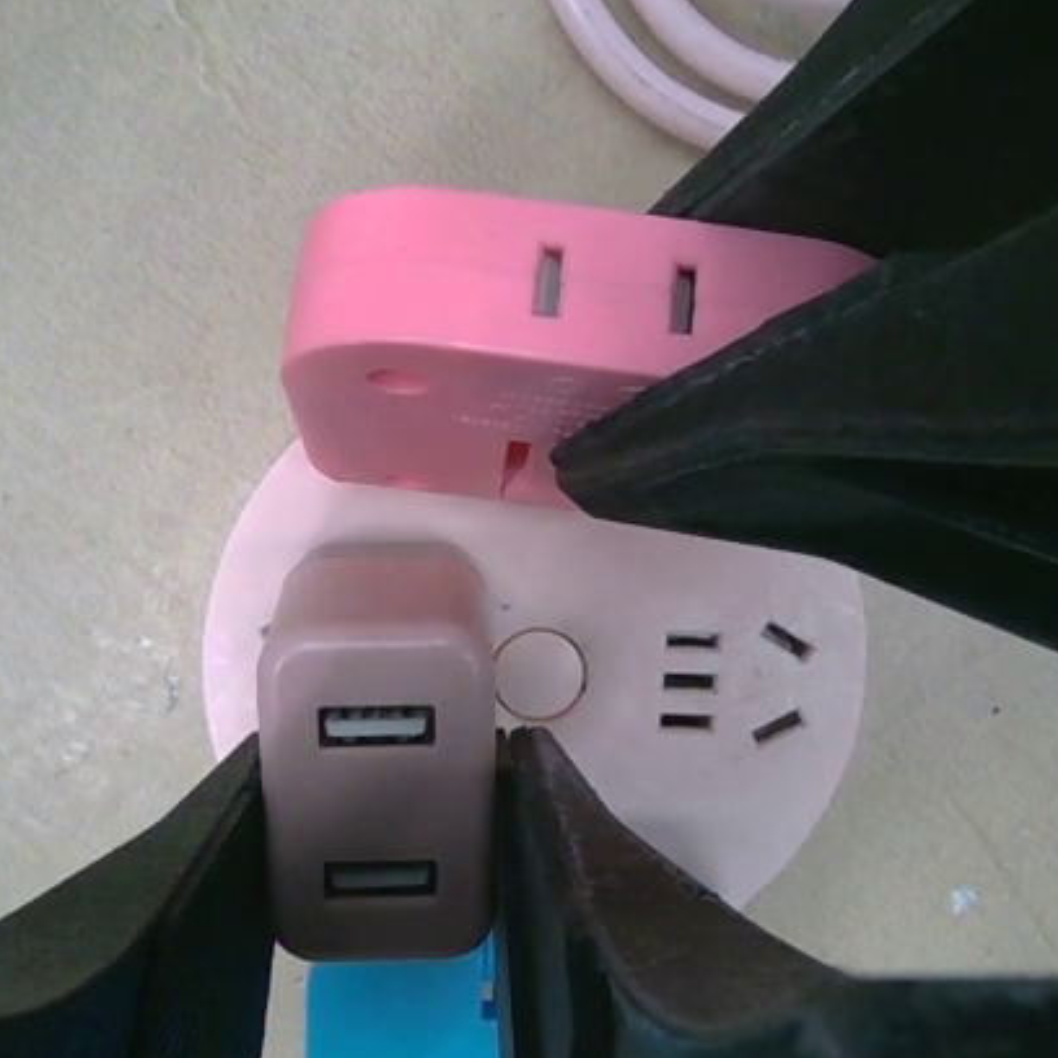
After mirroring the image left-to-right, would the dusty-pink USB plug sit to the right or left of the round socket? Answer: right
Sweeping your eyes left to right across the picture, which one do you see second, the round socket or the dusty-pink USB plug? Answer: the round socket
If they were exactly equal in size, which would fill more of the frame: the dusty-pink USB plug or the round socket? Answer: the dusty-pink USB plug
